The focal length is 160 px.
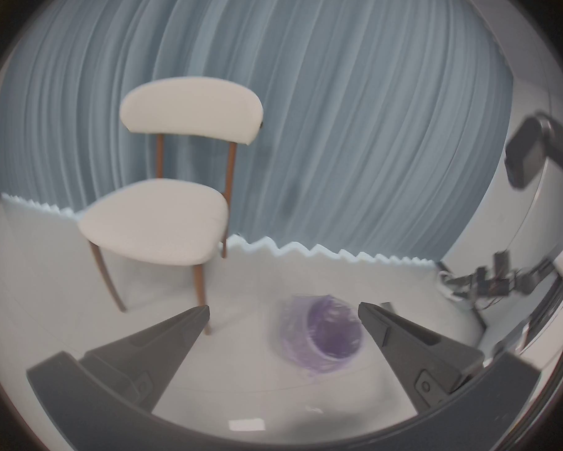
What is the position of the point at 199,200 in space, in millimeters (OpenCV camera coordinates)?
(-242, -74, 442)

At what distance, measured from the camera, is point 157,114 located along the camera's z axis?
0.359m

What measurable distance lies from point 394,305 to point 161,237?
1309 mm

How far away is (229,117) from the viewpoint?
41.0cm

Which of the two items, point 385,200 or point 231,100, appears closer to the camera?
point 231,100

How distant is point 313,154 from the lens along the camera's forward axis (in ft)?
2.291

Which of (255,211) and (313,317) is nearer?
(313,317)

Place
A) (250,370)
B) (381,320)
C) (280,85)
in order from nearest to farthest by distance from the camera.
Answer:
1. (381,320)
2. (250,370)
3. (280,85)

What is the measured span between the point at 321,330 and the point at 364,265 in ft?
2.741

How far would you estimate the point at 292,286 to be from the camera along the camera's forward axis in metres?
0.830

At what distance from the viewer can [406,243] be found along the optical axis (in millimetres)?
1186

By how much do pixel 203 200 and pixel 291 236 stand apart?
0.656m

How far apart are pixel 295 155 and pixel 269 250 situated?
581 mm

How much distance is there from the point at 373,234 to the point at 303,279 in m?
0.606

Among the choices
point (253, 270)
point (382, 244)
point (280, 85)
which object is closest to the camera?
point (280, 85)

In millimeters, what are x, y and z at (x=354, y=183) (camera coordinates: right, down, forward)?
(422, -243, 870)

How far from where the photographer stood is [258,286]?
76.5cm

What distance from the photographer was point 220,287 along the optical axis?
69.1 centimetres

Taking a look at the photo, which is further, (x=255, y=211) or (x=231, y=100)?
(x=255, y=211)

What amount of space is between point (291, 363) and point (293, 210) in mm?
707

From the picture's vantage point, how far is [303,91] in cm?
55.4

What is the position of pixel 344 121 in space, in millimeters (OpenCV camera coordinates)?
(299, -494, 652)

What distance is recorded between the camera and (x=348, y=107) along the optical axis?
611 mm
